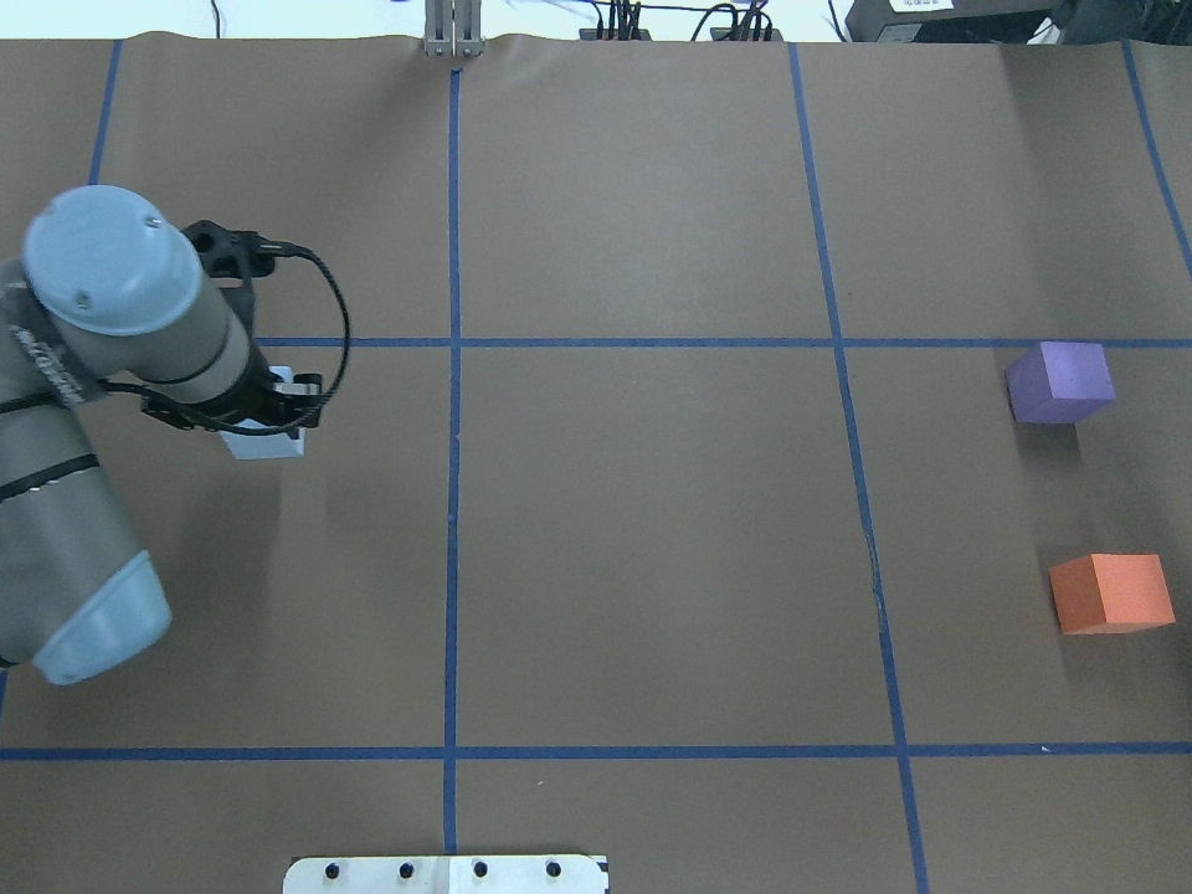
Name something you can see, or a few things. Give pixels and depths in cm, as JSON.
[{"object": "black cables at top", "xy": [615, 21], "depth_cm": 113.6}, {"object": "black device", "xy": [869, 21], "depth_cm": 115.4}]
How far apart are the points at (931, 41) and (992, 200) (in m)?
0.234
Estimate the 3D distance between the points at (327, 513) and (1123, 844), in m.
0.751
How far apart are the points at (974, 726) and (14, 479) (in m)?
0.787
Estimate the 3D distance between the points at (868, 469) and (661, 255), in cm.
30.7
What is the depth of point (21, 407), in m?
0.458
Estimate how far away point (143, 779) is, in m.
0.745
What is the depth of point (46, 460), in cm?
46.3
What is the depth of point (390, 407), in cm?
86.8
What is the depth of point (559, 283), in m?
0.927
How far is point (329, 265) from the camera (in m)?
0.922
